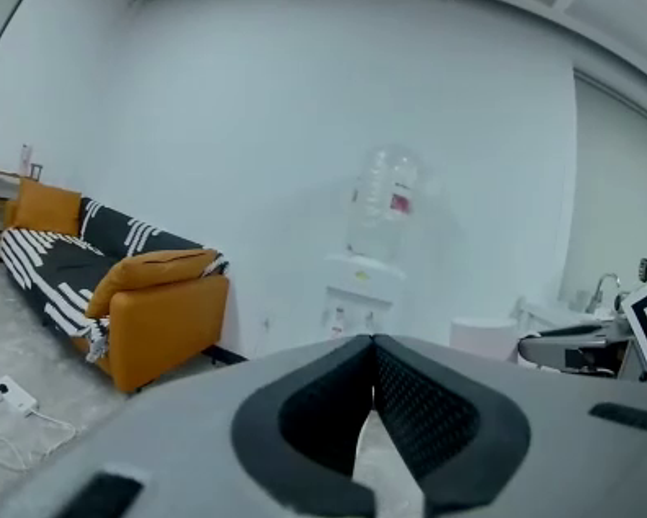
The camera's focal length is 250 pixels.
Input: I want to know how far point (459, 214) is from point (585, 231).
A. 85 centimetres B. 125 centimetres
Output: A
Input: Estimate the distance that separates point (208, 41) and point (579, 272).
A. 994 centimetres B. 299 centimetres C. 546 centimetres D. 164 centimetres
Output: B
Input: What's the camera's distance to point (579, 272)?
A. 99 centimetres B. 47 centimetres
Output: A
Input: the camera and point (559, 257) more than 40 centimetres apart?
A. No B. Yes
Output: B
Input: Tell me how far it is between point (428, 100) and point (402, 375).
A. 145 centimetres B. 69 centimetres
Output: A
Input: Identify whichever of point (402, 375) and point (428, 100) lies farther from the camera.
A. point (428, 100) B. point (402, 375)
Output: A
